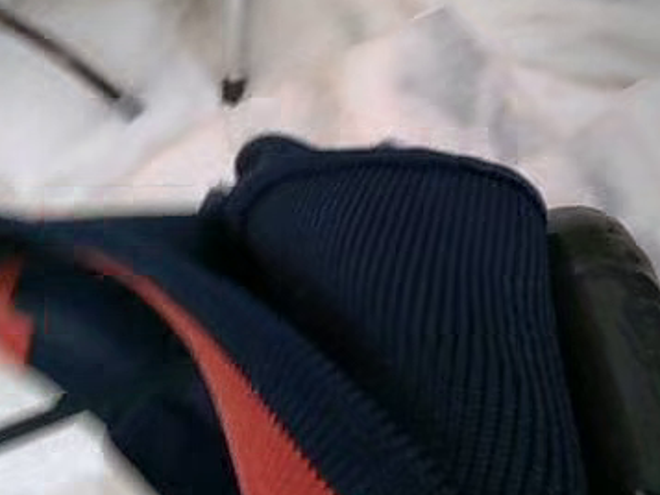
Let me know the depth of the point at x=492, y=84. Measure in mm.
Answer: The point at x=492, y=84 sits 894 mm from the camera.
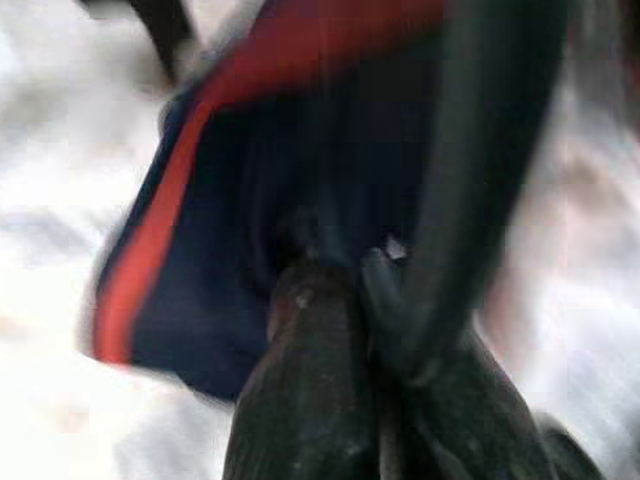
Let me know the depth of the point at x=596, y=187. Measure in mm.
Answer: The point at x=596, y=187 sits 904 mm from the camera.
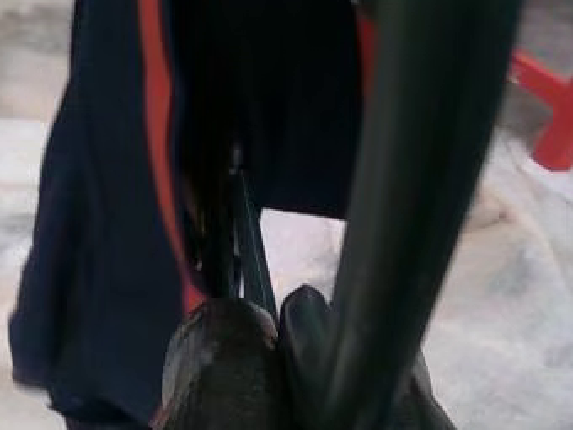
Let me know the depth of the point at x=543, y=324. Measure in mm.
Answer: The point at x=543, y=324 sits 928 mm from the camera.
